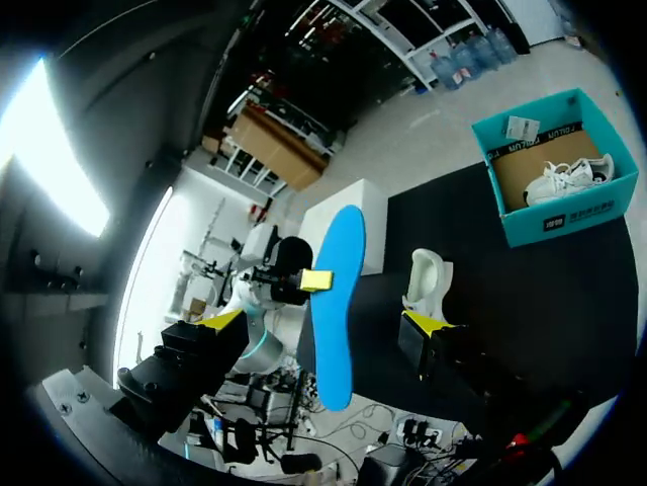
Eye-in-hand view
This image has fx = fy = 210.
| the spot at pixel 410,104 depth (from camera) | 225.8 cm |
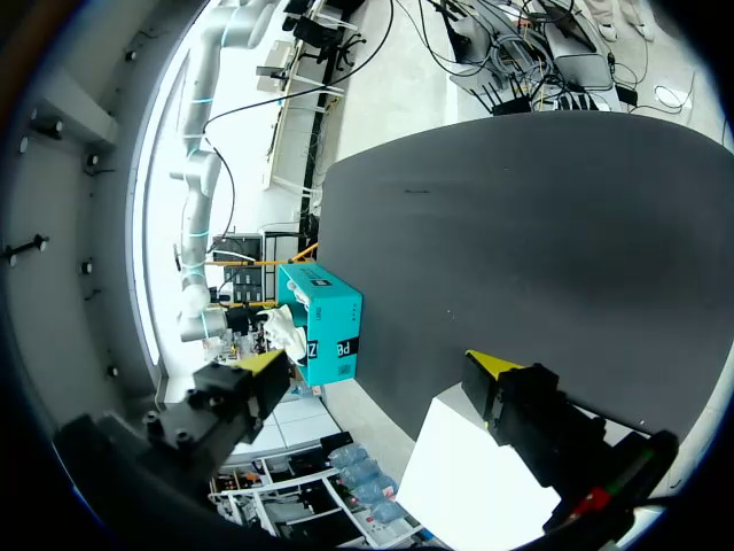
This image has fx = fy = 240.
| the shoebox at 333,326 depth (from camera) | 63.5 cm |
